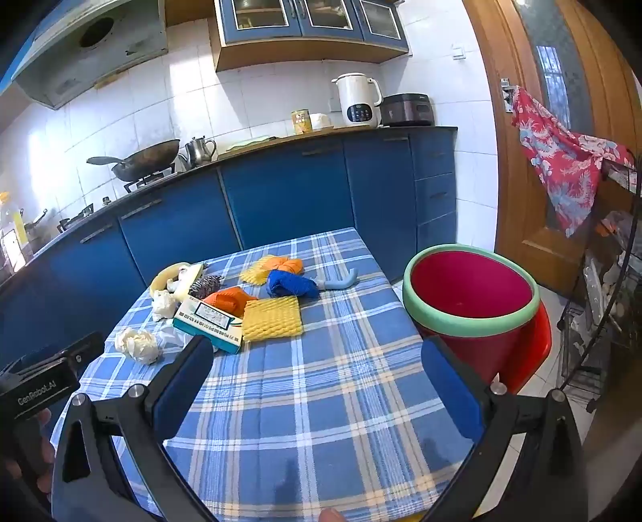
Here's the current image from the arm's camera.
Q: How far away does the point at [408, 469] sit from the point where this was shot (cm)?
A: Its depth is about 13.2 cm.
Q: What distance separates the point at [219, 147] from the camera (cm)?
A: It's roughly 109.3 cm from the lens.
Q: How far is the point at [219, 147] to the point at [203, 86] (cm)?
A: roughly 36.8 cm
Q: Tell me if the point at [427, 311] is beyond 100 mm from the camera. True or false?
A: True
